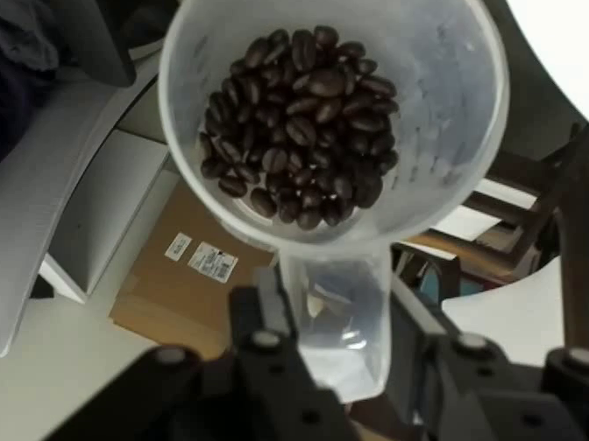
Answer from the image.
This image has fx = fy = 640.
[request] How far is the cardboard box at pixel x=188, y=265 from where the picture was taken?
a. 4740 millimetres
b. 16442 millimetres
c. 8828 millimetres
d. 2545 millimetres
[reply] d
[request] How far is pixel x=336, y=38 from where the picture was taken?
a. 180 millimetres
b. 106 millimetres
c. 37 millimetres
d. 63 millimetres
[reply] a
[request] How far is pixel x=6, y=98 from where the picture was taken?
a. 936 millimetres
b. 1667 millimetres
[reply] a
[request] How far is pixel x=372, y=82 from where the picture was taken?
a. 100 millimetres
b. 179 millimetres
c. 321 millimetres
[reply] b
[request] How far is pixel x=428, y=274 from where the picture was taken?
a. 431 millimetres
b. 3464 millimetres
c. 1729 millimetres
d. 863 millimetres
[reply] c
